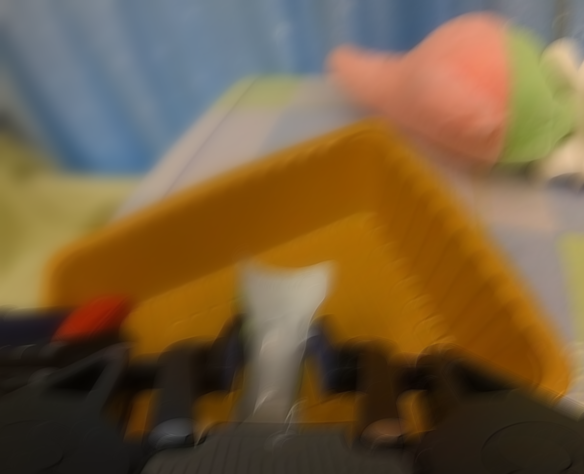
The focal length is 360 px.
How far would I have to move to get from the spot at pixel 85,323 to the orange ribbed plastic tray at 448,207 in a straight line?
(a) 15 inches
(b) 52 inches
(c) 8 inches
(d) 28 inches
c
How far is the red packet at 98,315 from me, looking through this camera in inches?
6 inches
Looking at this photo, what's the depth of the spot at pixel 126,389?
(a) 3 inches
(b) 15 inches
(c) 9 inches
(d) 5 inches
a
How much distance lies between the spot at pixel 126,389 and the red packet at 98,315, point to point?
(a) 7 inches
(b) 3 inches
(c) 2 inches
b
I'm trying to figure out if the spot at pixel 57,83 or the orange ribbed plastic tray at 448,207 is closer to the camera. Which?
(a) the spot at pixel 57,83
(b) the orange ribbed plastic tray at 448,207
b
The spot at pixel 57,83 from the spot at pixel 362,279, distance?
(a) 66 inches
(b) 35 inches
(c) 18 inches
b
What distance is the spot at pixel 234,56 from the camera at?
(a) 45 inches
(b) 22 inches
b
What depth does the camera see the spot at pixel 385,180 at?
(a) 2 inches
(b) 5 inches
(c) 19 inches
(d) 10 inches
d
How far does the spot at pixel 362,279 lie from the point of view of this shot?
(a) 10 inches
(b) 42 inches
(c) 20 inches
a
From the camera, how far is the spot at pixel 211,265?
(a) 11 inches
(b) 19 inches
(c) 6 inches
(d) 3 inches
a
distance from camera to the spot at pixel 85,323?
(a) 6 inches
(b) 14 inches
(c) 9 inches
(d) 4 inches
a
